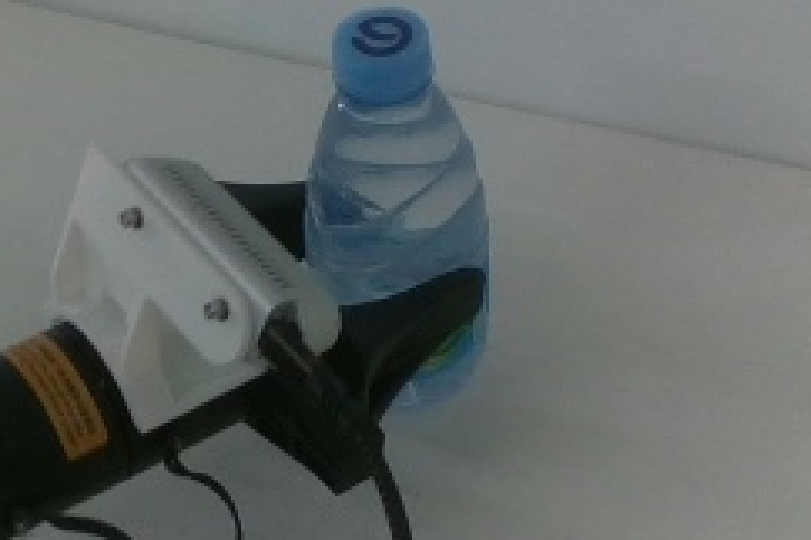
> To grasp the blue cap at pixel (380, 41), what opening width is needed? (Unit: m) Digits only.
0.029
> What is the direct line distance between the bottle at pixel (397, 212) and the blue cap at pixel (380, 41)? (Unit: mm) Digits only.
61
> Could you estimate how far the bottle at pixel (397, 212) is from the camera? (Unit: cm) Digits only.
49.2
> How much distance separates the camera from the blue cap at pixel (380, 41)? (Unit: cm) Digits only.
45.7
